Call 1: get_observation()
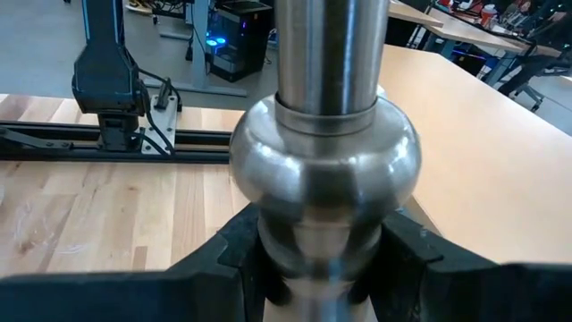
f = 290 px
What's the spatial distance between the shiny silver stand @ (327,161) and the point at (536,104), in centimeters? 388 centimetres
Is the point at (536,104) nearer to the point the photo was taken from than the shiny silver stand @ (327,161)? No
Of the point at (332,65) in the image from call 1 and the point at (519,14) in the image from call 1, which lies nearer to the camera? The point at (332,65) in the image from call 1
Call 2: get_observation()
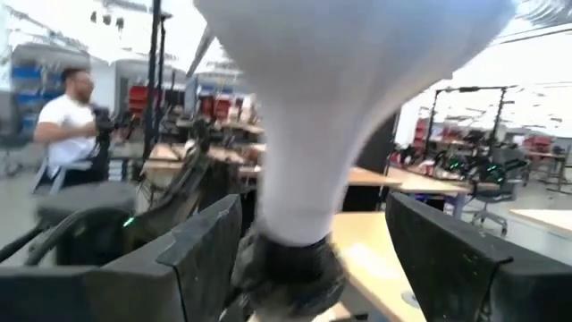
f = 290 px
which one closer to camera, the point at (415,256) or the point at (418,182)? The point at (415,256)
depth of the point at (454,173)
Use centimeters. 274 centimetres
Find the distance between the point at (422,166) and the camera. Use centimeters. 287 centimetres
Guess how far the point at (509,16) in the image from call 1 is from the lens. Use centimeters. 246 centimetres
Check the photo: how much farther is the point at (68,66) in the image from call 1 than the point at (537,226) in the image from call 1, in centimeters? 140 centimetres
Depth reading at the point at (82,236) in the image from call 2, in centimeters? 21 centimetres
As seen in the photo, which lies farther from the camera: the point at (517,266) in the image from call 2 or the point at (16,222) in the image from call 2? The point at (16,222) in the image from call 2
